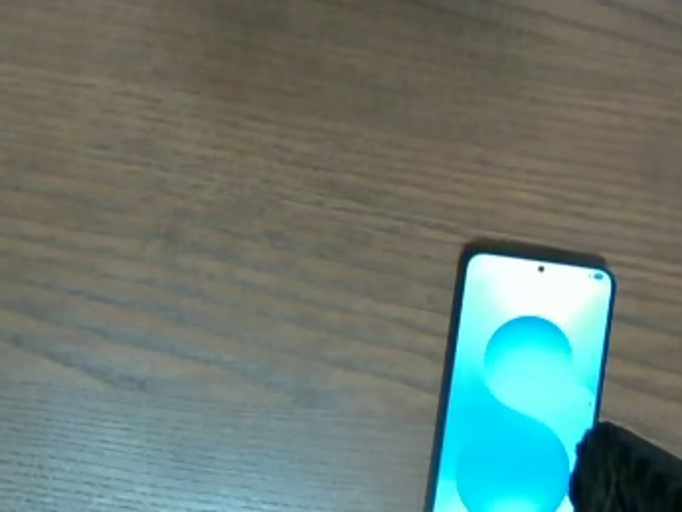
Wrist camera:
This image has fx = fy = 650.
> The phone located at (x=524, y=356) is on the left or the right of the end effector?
From what I can see, right.
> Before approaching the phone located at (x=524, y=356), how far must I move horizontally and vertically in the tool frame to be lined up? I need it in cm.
Move the gripper 12 centimeters to the right and 11 centimeters down.
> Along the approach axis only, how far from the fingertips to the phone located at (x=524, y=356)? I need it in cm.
Roughly 18 centimeters ahead of the tips.
